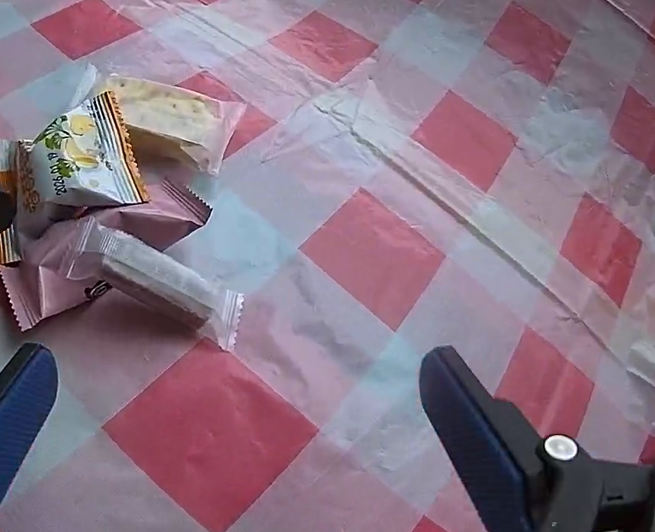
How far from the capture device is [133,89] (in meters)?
0.202

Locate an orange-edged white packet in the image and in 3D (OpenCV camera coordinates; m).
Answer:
(72, 169), at (-0.093, -0.035, 0.152)

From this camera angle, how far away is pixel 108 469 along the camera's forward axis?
5.33 inches

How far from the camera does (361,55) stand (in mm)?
286

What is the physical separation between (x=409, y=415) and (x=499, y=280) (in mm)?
90

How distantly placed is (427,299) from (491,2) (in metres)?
0.241

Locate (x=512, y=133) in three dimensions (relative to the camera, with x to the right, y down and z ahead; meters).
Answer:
(0.121, -0.080, 0.278)

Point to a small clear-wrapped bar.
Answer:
(163, 284)

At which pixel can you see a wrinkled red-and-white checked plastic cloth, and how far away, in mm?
[460, 123], 275 mm

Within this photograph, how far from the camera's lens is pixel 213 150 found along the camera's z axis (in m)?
0.202

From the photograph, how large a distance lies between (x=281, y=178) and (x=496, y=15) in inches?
8.73

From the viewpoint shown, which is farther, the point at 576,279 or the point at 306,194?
the point at 576,279

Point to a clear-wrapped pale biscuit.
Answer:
[178,120]

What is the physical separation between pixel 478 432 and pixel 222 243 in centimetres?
13.7

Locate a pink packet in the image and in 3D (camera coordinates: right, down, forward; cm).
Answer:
(78,268), at (-8.2, 0.2, 14.1)

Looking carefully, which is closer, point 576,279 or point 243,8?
point 576,279

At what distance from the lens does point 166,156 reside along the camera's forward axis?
20.4cm

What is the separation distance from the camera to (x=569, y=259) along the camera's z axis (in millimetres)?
249

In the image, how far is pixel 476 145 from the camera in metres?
0.270

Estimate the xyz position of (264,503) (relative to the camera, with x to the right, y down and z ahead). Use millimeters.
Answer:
(-19, 83, 148)

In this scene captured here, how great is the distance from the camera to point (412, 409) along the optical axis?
7.25 inches

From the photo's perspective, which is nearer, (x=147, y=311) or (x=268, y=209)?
(x=147, y=311)
